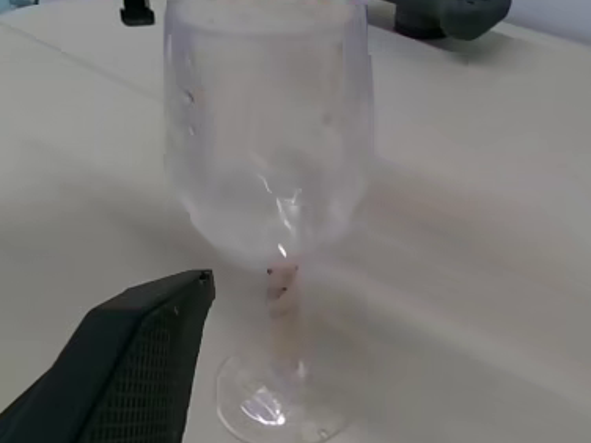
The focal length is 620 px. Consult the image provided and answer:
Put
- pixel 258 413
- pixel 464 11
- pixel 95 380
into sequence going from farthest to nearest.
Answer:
pixel 464 11 → pixel 258 413 → pixel 95 380

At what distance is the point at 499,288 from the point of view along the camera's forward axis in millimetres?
326

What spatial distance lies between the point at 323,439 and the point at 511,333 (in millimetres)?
111

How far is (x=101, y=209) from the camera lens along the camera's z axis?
39.6 cm

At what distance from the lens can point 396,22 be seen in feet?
2.141

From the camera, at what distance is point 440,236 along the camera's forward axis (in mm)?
365

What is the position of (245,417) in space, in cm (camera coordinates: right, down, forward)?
(-2.0, 8.3, 26.6)

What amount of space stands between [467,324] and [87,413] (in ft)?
0.879

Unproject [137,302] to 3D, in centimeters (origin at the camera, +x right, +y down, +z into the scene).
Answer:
(-2.0, 1.0, 8.2)

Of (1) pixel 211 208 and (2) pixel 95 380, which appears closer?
(2) pixel 95 380

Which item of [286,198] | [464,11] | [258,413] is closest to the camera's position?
[286,198]

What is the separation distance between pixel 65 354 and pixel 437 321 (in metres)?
0.258

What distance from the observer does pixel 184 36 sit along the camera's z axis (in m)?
0.187

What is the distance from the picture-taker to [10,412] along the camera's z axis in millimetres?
65

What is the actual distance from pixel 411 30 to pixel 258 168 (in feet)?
1.620

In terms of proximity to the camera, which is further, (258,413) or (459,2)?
(459,2)

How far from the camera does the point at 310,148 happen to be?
0.197 metres

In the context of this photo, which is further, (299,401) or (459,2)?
(459,2)

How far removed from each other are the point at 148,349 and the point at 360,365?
0.725 ft

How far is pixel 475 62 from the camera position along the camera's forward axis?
591 millimetres

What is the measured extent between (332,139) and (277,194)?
0.98 inches

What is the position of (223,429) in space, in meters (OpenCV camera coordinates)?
(-0.029, 0.087, 0.261)

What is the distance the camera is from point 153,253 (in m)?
0.359
